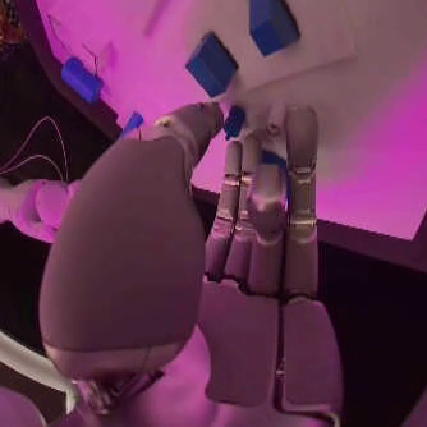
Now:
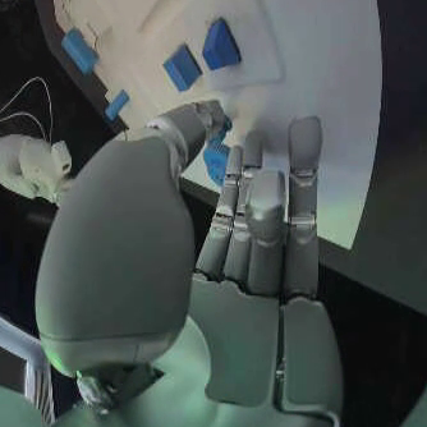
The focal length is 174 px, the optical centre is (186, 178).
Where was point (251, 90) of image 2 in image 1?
[309, 76]
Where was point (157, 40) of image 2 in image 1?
[171, 38]
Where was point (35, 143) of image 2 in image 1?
[51, 185]
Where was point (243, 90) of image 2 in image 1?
[298, 78]
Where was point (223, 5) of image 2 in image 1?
out of view
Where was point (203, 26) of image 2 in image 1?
out of view
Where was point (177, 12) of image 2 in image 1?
out of view
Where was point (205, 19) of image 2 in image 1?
out of view
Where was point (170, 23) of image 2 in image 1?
[187, 9]
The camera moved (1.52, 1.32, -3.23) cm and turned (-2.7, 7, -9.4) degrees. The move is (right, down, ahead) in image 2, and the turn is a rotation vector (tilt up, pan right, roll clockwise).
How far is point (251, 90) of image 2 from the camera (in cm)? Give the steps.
Match in image 1: (309, 76)
Lens distortion: too large to triangulate
Depth by eye ≈ 10.6 cm
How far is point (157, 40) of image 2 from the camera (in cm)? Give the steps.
Match in image 1: (171, 38)
Lens distortion: too large to triangulate
Depth by eye ≈ 12.8 cm
